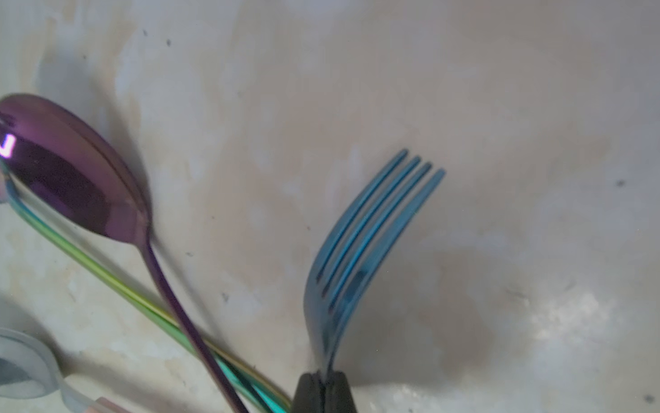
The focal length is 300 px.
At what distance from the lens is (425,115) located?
68mm

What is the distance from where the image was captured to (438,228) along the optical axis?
0.242 ft

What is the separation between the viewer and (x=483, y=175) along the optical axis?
0.222 ft

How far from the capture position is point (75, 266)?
12.8 cm

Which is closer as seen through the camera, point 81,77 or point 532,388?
point 532,388

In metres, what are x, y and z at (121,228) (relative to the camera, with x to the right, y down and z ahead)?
(-0.071, 0.007, 0.103)

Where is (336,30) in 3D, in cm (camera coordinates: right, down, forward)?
(0.1, -3.9, 7.0)

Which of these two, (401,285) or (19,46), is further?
(19,46)

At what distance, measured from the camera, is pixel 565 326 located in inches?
2.78

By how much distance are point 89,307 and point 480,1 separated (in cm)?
17.2

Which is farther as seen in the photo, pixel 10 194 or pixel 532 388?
pixel 10 194

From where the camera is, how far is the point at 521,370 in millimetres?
76

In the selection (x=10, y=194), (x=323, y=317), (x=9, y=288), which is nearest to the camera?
(x=323, y=317)

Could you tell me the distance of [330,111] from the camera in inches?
2.96

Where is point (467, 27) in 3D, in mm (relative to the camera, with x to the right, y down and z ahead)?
(28, -34, 61)

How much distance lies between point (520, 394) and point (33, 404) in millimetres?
250

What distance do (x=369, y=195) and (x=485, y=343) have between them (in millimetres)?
45

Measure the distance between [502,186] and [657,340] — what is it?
0.144 ft

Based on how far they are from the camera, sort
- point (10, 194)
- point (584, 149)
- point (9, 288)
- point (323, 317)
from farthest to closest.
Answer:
point (9, 288), point (10, 194), point (323, 317), point (584, 149)

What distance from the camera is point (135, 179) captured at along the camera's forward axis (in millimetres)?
102

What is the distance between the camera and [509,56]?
0.060m

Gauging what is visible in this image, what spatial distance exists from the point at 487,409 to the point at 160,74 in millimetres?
126
